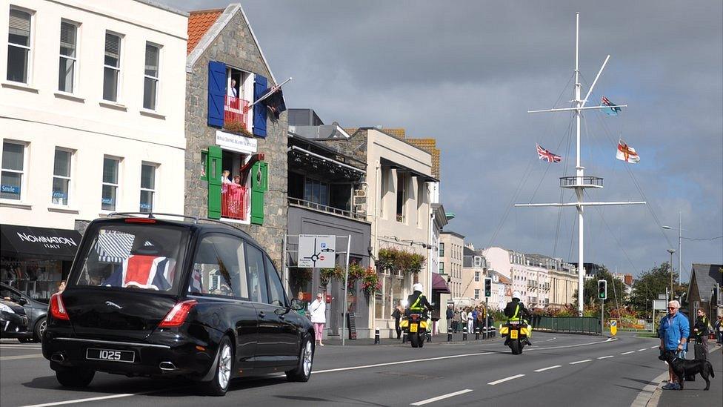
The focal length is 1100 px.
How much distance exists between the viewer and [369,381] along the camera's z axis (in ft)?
54.0

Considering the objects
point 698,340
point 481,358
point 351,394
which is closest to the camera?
point 351,394

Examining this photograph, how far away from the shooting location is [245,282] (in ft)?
43.4

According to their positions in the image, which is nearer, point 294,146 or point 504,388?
point 504,388

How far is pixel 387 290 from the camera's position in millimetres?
53125

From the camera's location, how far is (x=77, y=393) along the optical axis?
456 inches

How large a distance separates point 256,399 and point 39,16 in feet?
68.7

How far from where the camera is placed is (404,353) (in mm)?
26797

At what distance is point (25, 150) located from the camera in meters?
30.3

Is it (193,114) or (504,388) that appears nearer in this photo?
(504,388)

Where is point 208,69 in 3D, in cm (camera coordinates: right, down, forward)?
(-512, -449, 3669)

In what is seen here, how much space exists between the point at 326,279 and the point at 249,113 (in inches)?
332

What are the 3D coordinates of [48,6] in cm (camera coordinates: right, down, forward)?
(-878, -553, 3072)

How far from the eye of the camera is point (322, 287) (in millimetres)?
44312

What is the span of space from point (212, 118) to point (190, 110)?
1.10 m

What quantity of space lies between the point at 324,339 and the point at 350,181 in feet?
37.0

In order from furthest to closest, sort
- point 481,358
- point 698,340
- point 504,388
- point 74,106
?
1. point 74,106
2. point 481,358
3. point 698,340
4. point 504,388

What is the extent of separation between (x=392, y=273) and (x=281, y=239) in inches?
531

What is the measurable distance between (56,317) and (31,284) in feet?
63.3

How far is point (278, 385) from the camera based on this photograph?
1448 cm

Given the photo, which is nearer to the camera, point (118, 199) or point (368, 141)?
point (118, 199)

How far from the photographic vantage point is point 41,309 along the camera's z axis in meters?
24.6

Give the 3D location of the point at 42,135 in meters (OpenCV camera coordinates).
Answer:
(-8.92, -1.91, 30.64)
